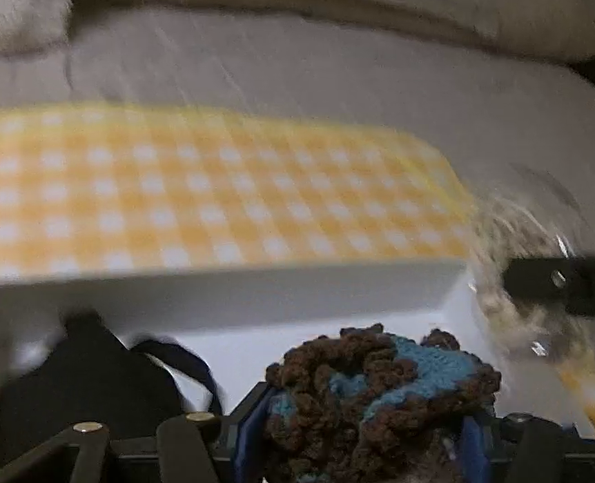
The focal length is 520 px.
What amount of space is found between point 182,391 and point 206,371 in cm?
1.9

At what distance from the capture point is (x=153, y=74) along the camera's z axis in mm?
548

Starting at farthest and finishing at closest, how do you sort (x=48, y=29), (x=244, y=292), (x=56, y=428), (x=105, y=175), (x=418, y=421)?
1. (x=48, y=29)
2. (x=105, y=175)
3. (x=244, y=292)
4. (x=56, y=428)
5. (x=418, y=421)

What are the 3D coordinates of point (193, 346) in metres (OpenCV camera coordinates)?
(-0.062, 0.061, 0.293)

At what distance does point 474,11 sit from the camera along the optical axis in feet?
3.179

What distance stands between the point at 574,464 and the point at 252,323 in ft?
0.808

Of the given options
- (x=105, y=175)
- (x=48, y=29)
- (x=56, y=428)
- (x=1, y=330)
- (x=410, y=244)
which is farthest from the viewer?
(x=48, y=29)

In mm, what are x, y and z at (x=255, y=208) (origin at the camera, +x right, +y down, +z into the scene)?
(-34, -26, 415)

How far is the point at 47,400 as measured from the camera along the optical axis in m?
0.218

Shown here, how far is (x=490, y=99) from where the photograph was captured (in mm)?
813

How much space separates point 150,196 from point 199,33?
0.395 metres

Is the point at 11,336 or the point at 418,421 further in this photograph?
the point at 11,336

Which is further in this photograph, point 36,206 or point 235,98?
point 235,98

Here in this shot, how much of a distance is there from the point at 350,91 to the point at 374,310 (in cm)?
39.7

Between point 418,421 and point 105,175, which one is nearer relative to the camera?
point 418,421

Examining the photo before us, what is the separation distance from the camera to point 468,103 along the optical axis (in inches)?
29.96

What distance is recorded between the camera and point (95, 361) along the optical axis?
241 mm

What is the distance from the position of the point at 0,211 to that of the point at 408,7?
82.4 centimetres

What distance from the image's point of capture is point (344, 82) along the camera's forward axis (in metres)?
0.674

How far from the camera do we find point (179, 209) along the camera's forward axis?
38.7 centimetres

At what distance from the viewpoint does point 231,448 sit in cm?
10.0

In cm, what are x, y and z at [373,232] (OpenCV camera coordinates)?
(6.5, -0.7, 43.9)

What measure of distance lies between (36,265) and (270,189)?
0.207 metres
